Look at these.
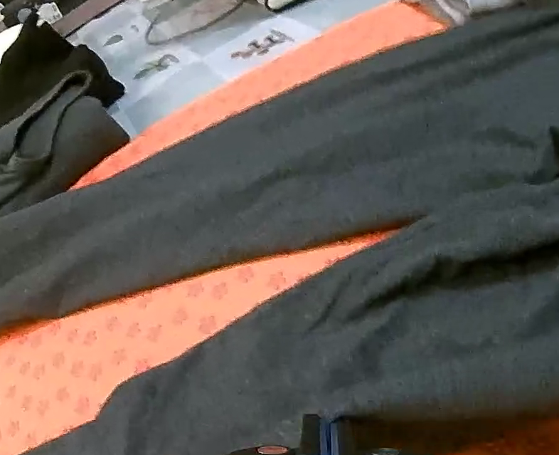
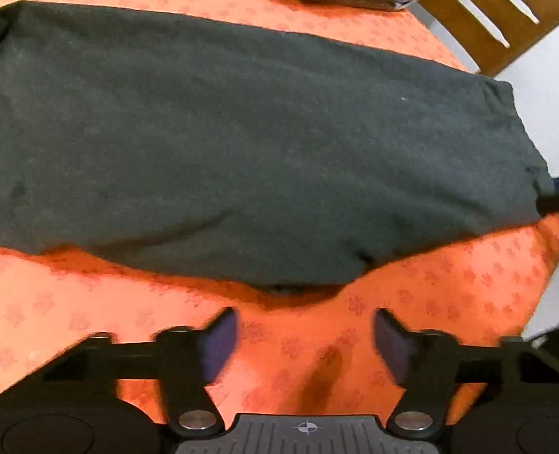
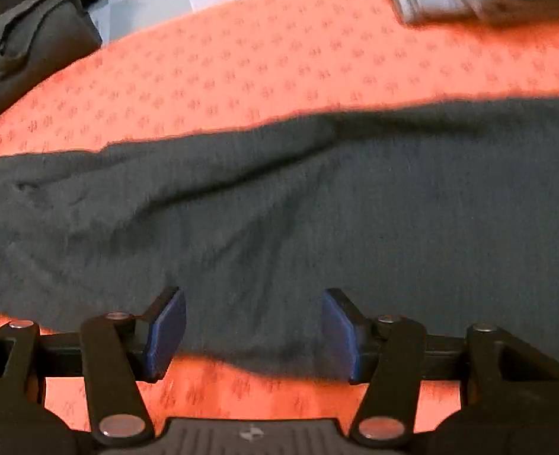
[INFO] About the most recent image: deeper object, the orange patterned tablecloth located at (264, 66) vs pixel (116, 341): the orange patterned tablecloth located at (264, 66)
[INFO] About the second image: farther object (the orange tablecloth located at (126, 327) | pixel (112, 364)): the orange tablecloth located at (126, 327)
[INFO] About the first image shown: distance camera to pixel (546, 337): 0.199 meters
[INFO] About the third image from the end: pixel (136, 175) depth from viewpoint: 0.384 meters
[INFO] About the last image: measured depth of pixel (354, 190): 0.254 meters
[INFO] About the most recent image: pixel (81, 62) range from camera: 0.389 meters
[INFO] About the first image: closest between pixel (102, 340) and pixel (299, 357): pixel (299, 357)
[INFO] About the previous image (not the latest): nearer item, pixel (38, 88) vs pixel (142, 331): pixel (142, 331)
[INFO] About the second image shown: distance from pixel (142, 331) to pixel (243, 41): 0.204 meters
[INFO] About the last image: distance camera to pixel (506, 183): 0.234 meters
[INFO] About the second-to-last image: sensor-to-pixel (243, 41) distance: 0.243 meters
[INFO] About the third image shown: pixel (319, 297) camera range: 0.232 meters
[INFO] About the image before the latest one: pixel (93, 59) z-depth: 0.211 meters
